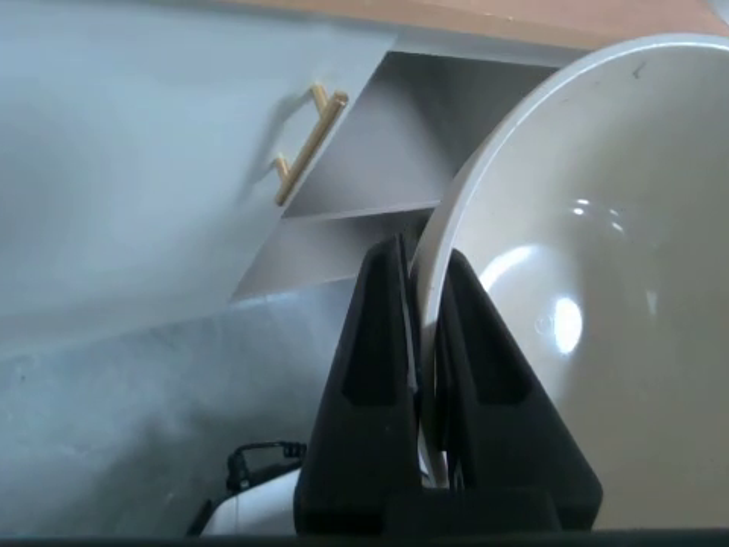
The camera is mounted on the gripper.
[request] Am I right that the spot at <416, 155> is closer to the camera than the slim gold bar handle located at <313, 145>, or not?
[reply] No
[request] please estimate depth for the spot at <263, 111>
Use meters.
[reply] Around 0.325 m
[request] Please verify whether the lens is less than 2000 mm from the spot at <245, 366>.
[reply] Yes
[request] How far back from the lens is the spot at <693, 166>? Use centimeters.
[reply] Around 14.4 cm
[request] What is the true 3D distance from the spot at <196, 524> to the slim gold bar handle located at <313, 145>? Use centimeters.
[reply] Around 63.9 cm
